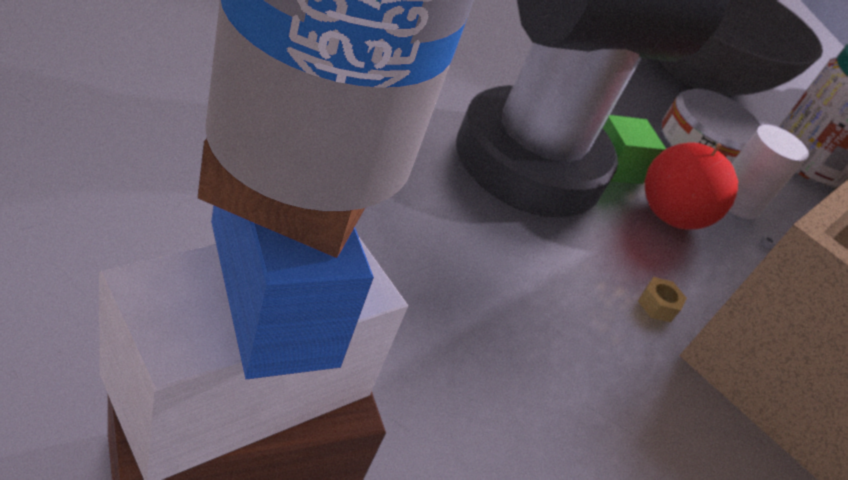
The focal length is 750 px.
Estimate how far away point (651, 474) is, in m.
0.410
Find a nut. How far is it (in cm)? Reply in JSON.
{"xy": [662, 299], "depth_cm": 49.4}
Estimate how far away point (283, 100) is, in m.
0.175
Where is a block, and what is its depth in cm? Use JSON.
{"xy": [632, 147], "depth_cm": 57.6}
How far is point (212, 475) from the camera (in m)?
0.287
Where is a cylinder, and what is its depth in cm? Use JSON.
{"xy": [765, 169], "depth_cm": 58.7}
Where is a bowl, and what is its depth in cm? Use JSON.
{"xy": [757, 36], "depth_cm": 81.3}
